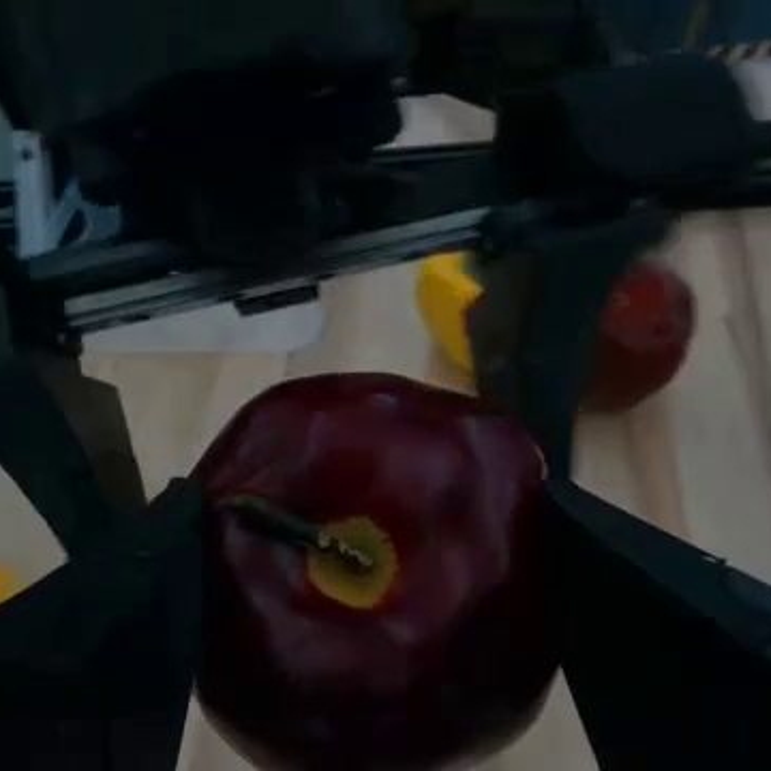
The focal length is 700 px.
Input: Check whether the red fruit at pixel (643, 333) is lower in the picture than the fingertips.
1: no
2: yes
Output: 1: no
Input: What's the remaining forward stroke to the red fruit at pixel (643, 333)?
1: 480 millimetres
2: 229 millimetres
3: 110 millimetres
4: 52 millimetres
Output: 2: 229 millimetres
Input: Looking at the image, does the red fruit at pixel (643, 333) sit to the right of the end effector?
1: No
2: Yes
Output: 2: Yes
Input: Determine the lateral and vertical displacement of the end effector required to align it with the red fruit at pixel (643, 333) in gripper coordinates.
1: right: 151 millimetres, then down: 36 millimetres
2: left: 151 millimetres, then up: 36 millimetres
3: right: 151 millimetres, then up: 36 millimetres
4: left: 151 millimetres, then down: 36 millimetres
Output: 1: right: 151 millimetres, then down: 36 millimetres
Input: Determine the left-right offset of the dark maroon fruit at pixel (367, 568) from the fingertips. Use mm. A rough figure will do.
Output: Left: 3 millimetres
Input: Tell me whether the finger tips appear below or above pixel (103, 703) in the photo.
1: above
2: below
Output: 1: above
